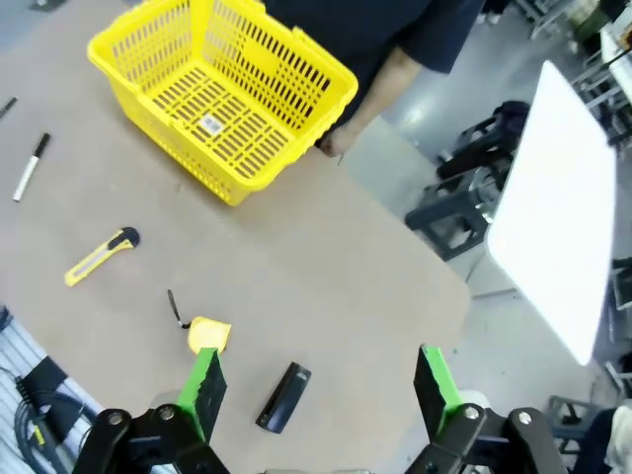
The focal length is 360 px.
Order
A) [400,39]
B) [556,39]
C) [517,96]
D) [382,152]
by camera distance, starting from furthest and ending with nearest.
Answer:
[556,39] > [517,96] > [382,152] > [400,39]

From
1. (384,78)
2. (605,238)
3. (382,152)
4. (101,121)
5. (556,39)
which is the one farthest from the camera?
(556,39)

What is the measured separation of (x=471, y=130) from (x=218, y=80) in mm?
1823

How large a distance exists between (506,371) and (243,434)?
1.927m

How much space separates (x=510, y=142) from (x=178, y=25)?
1.603 meters

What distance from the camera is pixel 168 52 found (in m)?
0.541

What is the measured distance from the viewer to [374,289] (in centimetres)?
64.2

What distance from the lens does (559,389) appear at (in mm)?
2013

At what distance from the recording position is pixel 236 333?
545 mm

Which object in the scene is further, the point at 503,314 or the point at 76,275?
the point at 503,314

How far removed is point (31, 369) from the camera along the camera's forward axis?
51.7 centimetres

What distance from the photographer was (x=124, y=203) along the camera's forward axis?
1.742 ft

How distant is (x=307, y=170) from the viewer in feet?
2.145

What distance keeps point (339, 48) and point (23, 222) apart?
0.684 meters

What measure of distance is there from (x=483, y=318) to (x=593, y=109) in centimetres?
330.0

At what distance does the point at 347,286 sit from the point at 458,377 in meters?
1.489

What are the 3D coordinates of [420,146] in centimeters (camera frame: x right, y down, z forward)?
(63.1, -59.2, 205.6)

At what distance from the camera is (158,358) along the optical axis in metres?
0.495

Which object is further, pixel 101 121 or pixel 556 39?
pixel 556 39

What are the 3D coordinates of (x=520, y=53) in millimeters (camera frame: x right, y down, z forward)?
(2140, -1990, 2925)

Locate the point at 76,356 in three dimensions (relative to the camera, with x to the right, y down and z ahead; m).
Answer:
(-0.374, 0.176, 0.449)

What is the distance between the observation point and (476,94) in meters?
2.411

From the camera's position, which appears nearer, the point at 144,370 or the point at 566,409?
the point at 144,370
